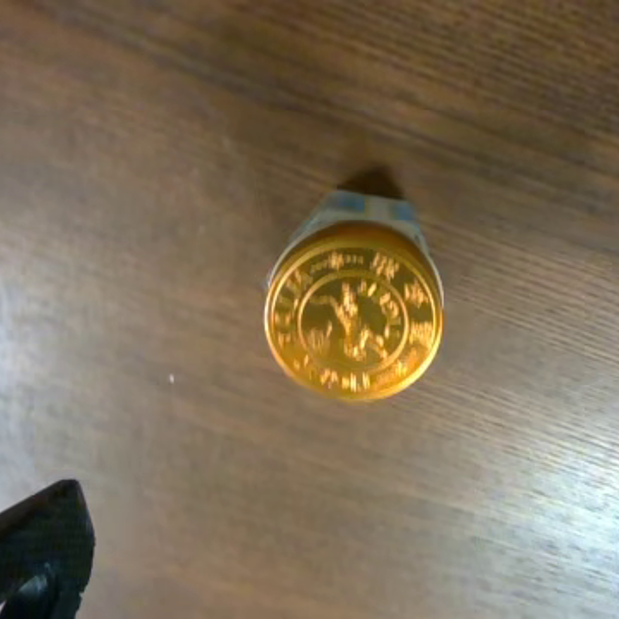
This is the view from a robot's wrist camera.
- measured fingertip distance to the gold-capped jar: 41 millimeters
